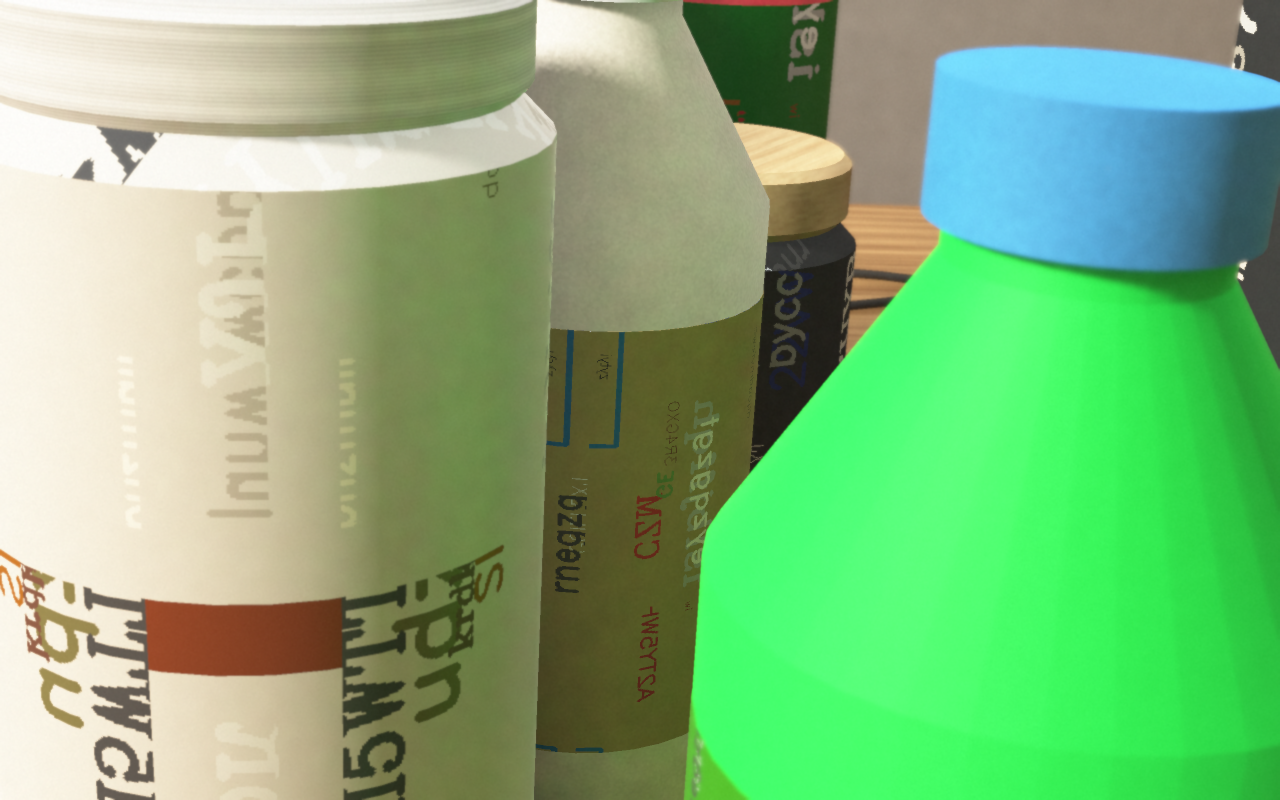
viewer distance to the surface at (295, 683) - 21.9 cm
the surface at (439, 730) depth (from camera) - 23.3 cm
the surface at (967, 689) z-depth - 14.0 cm
